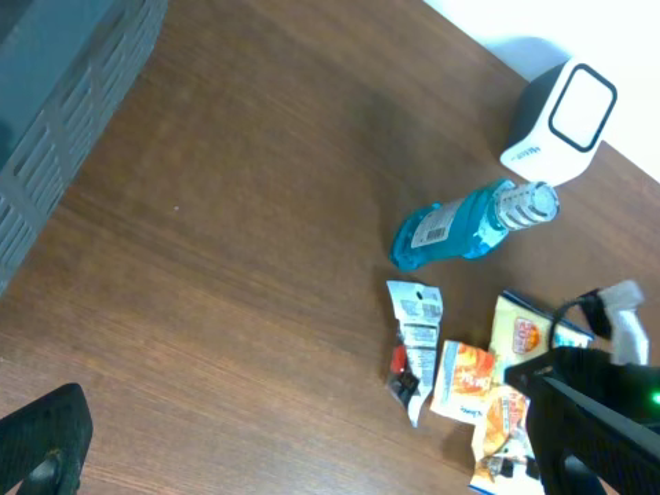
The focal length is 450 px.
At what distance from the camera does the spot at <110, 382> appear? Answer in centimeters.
Approximately 34.9 centimeters
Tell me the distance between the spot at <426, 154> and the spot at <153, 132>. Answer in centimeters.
Approximately 29.4 centimeters
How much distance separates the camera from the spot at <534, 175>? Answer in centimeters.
Approximately 55.8 centimeters
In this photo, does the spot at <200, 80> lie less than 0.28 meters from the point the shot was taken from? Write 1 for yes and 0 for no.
0
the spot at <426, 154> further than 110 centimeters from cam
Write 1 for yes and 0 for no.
0
